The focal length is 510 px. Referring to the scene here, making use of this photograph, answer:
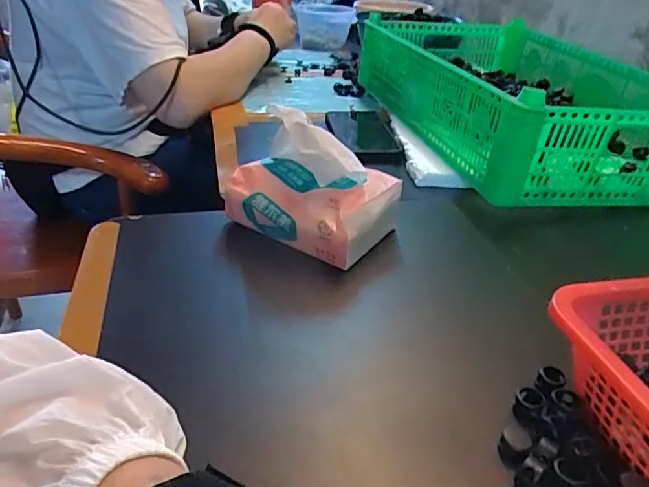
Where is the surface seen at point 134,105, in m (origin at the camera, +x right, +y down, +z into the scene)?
(-0.293, -0.214, 0.782)

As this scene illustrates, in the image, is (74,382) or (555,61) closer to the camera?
(74,382)

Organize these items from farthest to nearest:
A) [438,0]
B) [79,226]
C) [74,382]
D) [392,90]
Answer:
[438,0]
[79,226]
[392,90]
[74,382]

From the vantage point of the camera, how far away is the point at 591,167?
52.1cm

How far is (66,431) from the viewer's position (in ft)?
0.660

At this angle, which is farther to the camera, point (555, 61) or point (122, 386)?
point (555, 61)

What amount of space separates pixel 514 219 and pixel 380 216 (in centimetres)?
16.7

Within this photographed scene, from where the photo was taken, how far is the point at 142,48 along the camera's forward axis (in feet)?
2.193

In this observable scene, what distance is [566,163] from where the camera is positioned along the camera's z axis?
509mm

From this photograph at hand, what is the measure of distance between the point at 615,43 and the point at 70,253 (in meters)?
1.032

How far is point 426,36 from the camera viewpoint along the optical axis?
0.867 meters

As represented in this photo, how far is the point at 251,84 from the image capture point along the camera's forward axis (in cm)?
84.4

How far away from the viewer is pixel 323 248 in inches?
16.54

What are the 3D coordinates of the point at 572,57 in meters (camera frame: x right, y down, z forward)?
(0.367, -0.275, 0.768)

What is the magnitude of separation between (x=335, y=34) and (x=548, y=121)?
85.8 centimetres

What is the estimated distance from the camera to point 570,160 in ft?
1.673

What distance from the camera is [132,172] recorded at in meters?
0.759

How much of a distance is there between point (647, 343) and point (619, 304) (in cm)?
3.8

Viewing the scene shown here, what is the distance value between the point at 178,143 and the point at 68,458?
0.787 meters

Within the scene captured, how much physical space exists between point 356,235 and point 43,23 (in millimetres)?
605

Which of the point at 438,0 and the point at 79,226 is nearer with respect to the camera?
the point at 79,226

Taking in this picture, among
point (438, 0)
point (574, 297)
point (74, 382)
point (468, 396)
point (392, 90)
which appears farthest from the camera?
point (438, 0)

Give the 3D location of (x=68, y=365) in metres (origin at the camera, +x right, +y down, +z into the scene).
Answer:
(-0.120, 0.057, 0.234)
